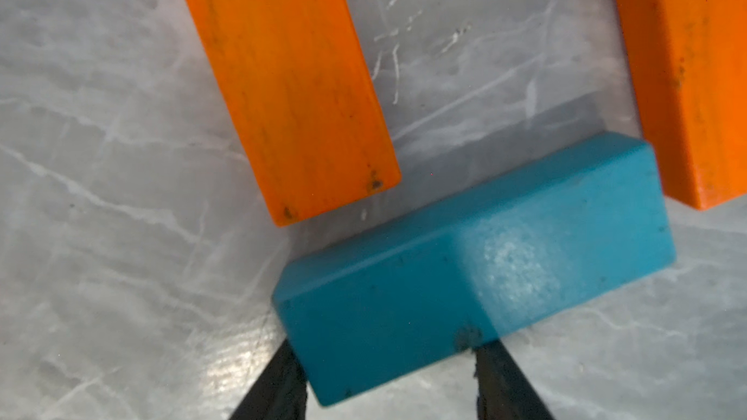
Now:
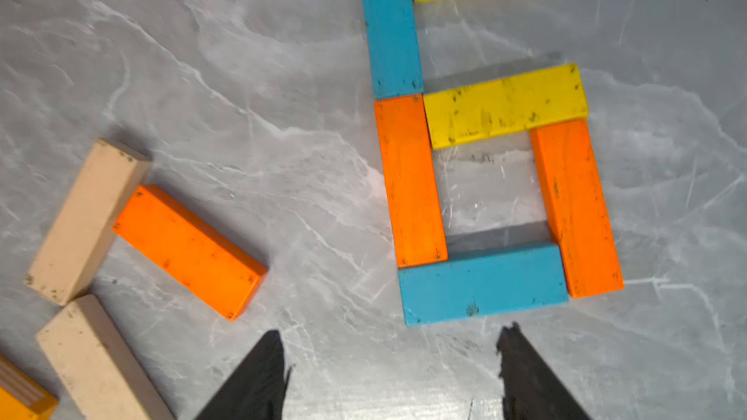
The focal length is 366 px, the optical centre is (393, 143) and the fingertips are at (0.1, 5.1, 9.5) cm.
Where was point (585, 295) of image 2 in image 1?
[727, 198]
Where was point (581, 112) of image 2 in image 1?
out of view
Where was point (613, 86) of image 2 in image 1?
out of view
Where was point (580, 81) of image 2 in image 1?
out of view
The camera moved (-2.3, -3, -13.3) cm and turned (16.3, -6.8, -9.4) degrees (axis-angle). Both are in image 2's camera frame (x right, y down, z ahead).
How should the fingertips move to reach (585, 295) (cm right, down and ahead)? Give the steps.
In image 1: (727, 198)
Lens distortion: small
With the camera's turn undone = (727, 198) rotated by (-16.3, 6.8, 9.4) degrees = (841, 405)
Disparity in x = 841 − 585 = 256 px
Pixels from centre = 841 − 393 = 448 px
Depth = (focal length × move right − pixels from centre × move ahead) / disparity = (366 × (-2.3) − 448 × (-13.3)) / 256 = (-841.8 − (-5958.4)) / 256 = 5116.6 / 256 = 20.0 cm
Right of the camera ≈ 10.5 cm
Down from the camera ≈ 7.8 cm
From the fingertips = (right, down, depth) − fingertips = (10.5, 7.8, 20.0) − (0.1, 5.1, 9.5) = (10.4, 2.7, 10.5) cm
Is that point where the fingertips would close? no
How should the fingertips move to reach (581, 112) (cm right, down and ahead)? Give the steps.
In image 1: out of view, so can't triangulate
Estimated depth ≈ 21.1 cm
Right of the camera ≈ 10.9 cm
Down from the camera ≈ -1.6 cm
From the fingertips = (right, down, depth) − fingertips = (10.9, -1.6, 21.1) − (0.1, 5.1, 9.5) = (10.8, -6.7, 11.6) cm
Is that point where the fingertips would close? no
